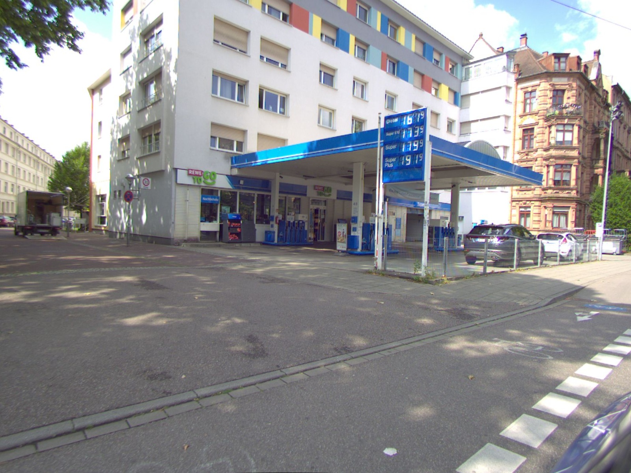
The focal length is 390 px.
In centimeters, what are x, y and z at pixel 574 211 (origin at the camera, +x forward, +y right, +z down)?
(3670, 2292, -216)

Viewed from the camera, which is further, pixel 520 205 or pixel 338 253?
pixel 520 205

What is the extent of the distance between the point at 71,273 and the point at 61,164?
3462 cm

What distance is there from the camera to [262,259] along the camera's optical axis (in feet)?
46.2

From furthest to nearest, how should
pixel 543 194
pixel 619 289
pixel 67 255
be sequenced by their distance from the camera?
1. pixel 543 194
2. pixel 67 255
3. pixel 619 289

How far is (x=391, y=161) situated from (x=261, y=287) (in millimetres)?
5224

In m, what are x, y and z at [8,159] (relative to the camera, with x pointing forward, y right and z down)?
(60.25, -50.30, -12.16)

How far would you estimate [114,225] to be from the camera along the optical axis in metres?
26.1

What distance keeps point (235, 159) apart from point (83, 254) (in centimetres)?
990

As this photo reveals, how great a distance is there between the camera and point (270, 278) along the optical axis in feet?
32.1

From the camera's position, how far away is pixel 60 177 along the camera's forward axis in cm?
3630

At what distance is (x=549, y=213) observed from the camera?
1455 inches

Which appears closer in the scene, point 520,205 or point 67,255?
point 67,255

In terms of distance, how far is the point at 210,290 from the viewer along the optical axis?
764cm

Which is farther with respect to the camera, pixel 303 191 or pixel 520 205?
pixel 520 205

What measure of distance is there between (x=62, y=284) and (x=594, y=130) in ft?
160

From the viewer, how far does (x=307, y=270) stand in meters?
11.4

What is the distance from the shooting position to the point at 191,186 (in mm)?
20466

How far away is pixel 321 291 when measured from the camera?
8077 millimetres

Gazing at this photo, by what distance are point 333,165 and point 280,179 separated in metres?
5.23

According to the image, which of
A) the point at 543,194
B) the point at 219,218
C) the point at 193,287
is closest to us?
the point at 193,287

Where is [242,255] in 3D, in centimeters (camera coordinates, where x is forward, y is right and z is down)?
(1574, -297, 75)

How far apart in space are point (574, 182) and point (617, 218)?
16.1 feet
